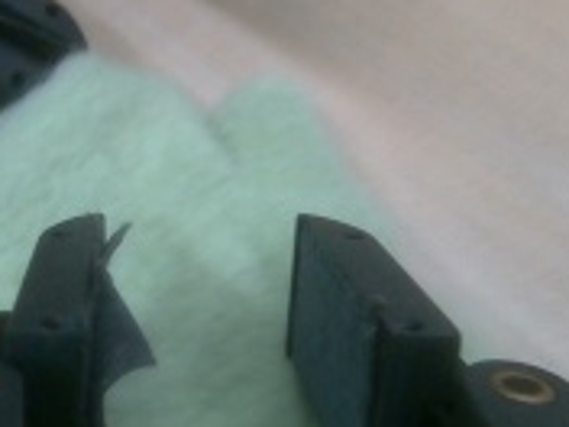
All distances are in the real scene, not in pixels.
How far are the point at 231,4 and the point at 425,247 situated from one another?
78 millimetres

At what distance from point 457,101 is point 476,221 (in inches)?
1.13

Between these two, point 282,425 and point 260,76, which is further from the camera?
point 260,76

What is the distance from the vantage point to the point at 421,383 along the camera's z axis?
0.247 feet

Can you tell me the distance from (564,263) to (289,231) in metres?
0.054

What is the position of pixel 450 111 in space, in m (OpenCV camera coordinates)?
(0.033, -0.021, 0.157)

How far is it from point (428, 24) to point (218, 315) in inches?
3.85

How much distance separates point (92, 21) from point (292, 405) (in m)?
0.121

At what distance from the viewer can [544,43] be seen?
164mm

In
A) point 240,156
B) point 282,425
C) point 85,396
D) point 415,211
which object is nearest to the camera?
point 85,396

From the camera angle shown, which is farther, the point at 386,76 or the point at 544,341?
the point at 386,76

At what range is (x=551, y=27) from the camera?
16.7 centimetres

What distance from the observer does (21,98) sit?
0.128 m

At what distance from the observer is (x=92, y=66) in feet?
0.430

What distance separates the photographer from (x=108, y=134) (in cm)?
11.7

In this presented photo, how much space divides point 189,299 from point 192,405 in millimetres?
16

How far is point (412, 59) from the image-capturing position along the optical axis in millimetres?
164

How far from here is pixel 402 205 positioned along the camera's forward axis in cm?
14.5

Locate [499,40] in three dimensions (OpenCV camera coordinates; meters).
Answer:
(0.045, -0.037, 0.165)

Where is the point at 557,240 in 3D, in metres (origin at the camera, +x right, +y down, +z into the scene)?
(0.048, 0.005, 0.141)

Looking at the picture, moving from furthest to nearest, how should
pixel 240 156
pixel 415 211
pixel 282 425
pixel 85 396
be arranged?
pixel 415 211, pixel 240 156, pixel 282 425, pixel 85 396

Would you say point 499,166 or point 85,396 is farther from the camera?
point 499,166

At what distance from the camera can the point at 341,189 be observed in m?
0.129
